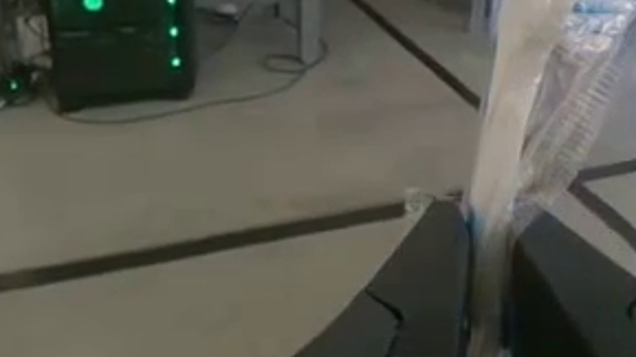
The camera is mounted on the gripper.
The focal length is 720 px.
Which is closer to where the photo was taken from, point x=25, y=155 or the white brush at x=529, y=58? white brush at x=529, y=58
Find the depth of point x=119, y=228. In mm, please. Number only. 2093
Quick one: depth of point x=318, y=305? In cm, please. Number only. 179.4
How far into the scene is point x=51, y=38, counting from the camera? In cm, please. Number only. 265.6
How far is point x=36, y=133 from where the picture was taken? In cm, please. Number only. 260.0
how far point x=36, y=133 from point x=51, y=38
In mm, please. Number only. 346
